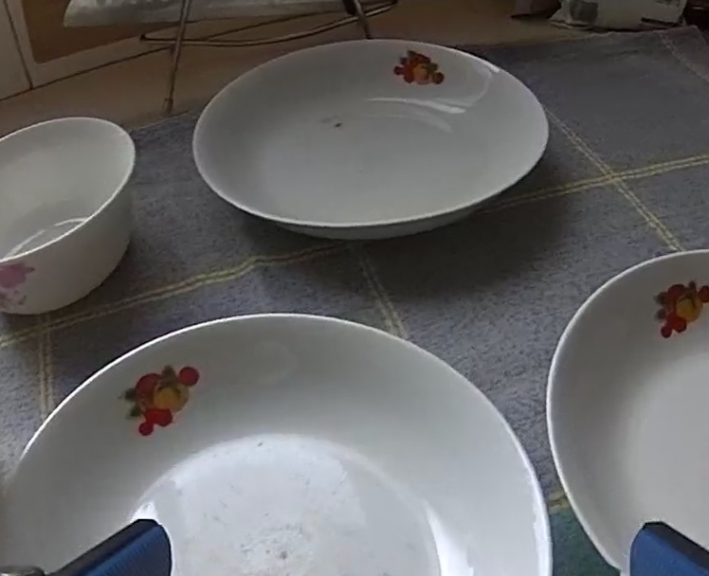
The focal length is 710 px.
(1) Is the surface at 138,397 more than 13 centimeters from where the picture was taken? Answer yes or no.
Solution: yes
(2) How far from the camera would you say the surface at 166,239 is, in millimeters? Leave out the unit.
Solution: 341
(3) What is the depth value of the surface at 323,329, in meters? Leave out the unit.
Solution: 0.253
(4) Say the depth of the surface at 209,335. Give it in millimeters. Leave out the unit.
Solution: 255
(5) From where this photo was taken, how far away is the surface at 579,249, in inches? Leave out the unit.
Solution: 12.6
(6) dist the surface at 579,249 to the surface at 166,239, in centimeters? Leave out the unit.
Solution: 19.9
